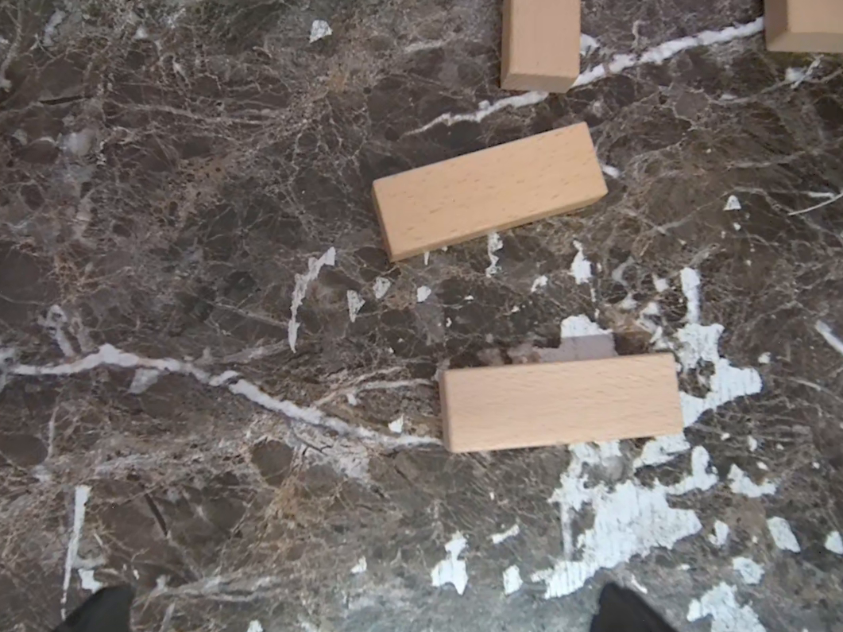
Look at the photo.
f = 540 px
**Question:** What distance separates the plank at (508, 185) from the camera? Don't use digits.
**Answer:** Two hundred twelve millimetres.

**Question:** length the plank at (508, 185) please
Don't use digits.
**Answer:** Ninety millimetres.

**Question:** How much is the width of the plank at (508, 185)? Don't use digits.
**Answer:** Thirty-one millimetres.

